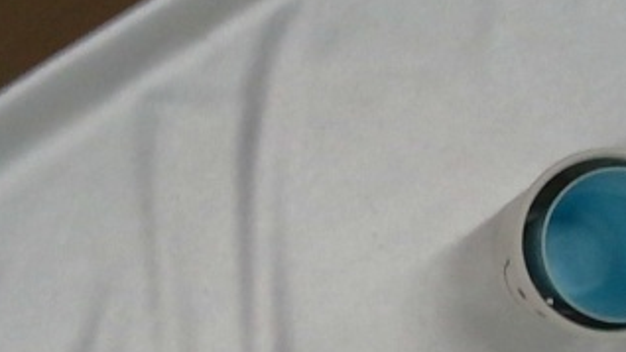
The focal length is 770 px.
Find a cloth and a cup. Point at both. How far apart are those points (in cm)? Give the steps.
Cloth: at (178, 293), depth ≈ 46.2 cm
Cup: at (603, 238), depth ≈ 41.3 cm
Difference across the image ≈ 24.2 cm
Depth difference = 46.2 - 41.3 = 4.9 cm
Straight-line distance = √(difference across the image² + depth difference²) = √(24.2² + 4.9²) = 24.7 cm
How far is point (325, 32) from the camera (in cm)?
46.8
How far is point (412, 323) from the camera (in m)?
0.456
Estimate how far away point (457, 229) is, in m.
0.458
